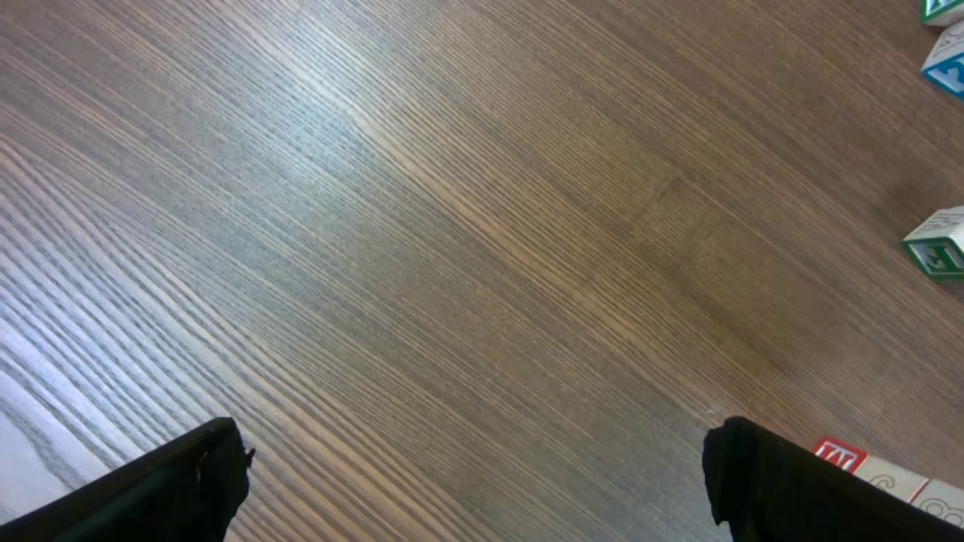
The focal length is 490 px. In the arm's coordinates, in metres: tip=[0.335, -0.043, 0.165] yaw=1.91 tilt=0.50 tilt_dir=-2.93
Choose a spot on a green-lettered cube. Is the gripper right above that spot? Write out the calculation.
Green-lettered cube: pixel (936, 241)
Where the gripper would land: (459, 344)
Gap right in the picture ≈ 0.265 m
Gap up in the picture ≈ 0.061 m
Picture right, in the arm's axes = (cos(yaw), sin(yaw)) = (cos(1.91), sin(1.91)) = (-0.333, 0.943)
Picture up, in the arm's axes = (-sin(yaw), cos(yaw)) = (-0.943, -0.333)
Move = gap right * picture right + gap up * picture up = 0.265 * (-0.333, 0.943) + 0.061 * (-0.943, -0.333) = (-0.146, 0.230) m
Goal = tip + move = (0.335, -0.043) + (-0.146, 0.230) = (0.189, 0.187) m
Length of the move = sqrt((-0.146)^2 + 0.230^2) = 0.272 m
Lined up (within 0.02 m)? 0.272 >= 0.02, so no
